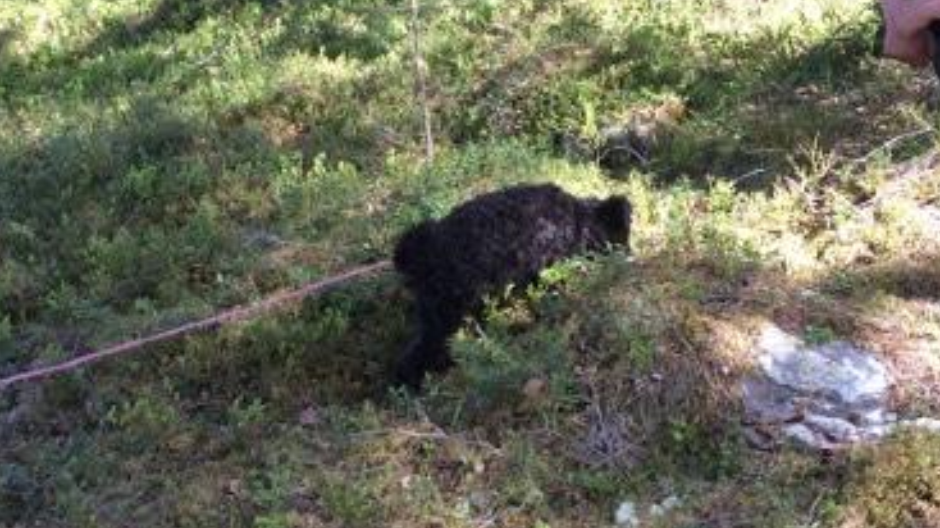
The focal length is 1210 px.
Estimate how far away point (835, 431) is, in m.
3.620
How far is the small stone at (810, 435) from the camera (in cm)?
361.9
